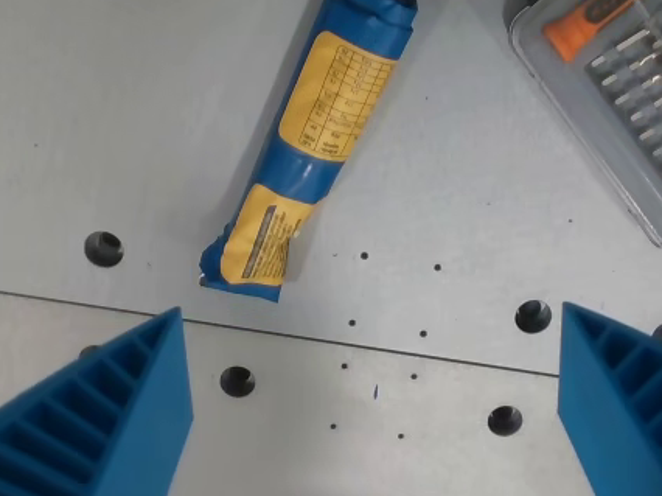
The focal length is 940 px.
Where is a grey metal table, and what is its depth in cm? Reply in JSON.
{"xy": [66, 76], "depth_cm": 41.4}
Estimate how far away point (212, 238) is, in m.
0.448
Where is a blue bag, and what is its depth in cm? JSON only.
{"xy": [314, 131], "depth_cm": 39.2}
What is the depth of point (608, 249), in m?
0.455
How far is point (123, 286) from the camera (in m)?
0.458
